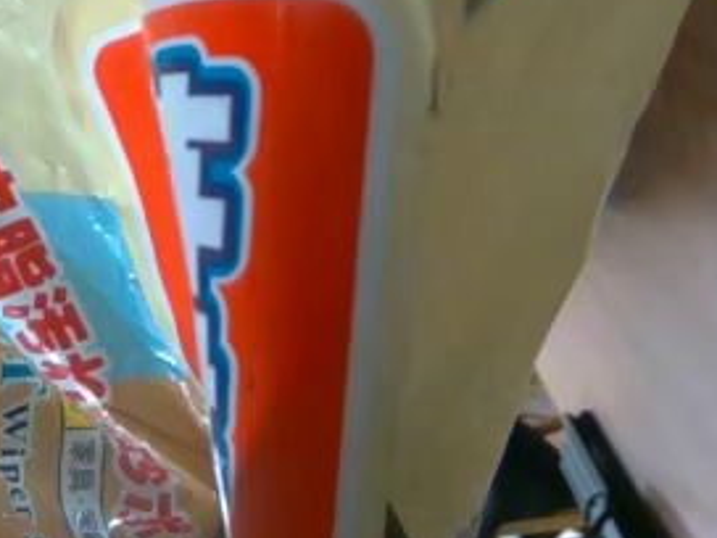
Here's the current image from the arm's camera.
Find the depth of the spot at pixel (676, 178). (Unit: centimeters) Roughly 51.9 centimeters.
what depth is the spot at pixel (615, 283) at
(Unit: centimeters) Roughly 64.2 centimeters.
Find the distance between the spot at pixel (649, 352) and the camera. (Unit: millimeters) Roughly 603 millimeters.
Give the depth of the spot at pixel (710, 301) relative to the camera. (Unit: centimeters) Roughly 50.5 centimeters.
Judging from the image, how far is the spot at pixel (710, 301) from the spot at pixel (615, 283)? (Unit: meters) Roughly 0.138 meters.
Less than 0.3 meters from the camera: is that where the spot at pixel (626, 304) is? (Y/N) N.
